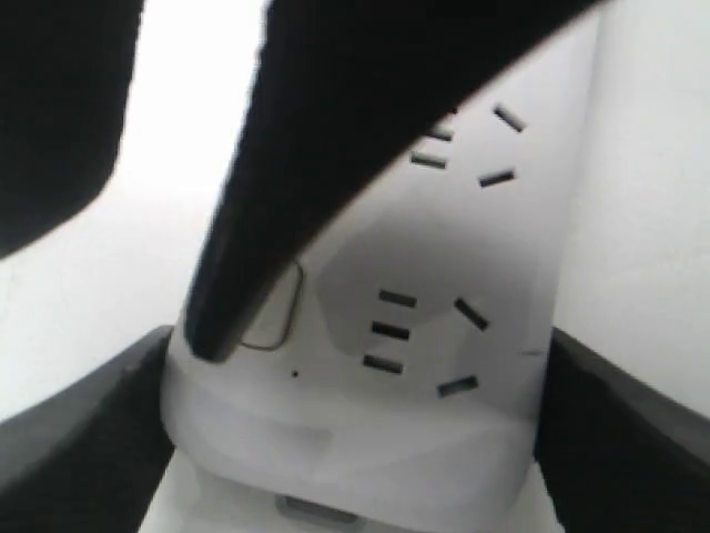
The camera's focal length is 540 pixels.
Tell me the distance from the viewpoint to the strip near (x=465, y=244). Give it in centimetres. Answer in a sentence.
It's 10.5 cm away.
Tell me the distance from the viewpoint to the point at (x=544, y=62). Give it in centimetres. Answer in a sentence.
It's 11.5 cm away.
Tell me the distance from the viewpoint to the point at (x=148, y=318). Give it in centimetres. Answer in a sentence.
It's 13.3 cm away.
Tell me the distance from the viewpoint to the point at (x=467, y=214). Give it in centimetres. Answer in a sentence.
It's 10.7 cm away.
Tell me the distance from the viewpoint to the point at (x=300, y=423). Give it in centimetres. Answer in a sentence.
It's 9.7 cm away.
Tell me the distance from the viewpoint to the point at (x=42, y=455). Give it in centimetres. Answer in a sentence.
It's 7.2 cm away.
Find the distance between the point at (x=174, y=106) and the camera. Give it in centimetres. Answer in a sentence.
It's about 14.8 cm away.
